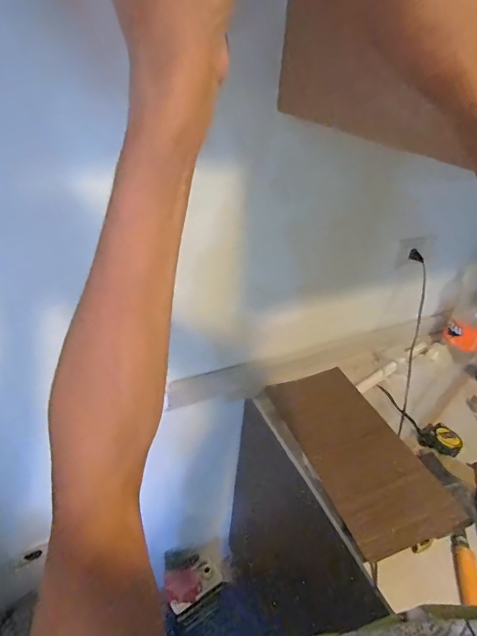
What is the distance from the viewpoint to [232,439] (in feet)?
4.390

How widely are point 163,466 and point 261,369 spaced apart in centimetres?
53.1

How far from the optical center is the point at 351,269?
0.964 meters

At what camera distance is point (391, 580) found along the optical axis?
620 mm

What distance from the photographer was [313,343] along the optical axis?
3.354ft

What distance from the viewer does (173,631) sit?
1150 millimetres

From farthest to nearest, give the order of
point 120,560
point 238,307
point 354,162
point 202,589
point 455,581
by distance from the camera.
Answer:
1. point 202,589
2. point 238,307
3. point 354,162
4. point 455,581
5. point 120,560

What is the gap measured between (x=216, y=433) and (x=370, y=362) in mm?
590

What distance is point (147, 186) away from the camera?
187mm

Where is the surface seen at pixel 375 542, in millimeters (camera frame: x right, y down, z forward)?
(232, 379, 661)

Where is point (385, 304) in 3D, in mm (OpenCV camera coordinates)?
(374, -35, 990)

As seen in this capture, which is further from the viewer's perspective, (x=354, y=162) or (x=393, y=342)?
(x=393, y=342)

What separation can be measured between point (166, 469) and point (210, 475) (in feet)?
0.513

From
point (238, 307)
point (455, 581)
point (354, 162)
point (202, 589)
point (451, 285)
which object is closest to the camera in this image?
point (455, 581)

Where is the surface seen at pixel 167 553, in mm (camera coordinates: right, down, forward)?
(-225, 750, 1242)

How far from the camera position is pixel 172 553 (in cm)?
124.2

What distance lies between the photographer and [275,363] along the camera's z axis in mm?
1010

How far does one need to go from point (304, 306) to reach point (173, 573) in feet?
3.080

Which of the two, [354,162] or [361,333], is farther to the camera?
[361,333]

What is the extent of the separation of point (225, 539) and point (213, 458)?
271 millimetres

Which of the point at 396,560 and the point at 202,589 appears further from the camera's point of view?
the point at 202,589

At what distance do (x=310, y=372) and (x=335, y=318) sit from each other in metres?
0.158

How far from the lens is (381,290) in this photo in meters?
0.979
